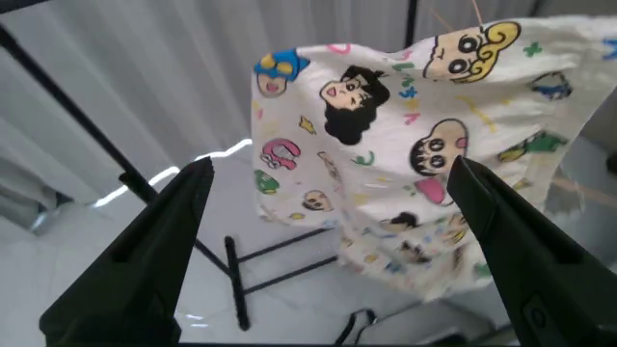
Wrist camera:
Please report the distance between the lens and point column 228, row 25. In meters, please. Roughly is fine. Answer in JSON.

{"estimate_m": 1.22}

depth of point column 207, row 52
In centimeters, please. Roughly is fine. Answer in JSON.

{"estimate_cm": 126}

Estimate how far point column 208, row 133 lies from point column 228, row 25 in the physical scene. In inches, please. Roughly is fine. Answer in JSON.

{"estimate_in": 22}

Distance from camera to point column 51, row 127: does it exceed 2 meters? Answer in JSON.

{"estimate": false}

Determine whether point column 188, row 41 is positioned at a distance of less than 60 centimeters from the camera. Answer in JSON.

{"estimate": false}

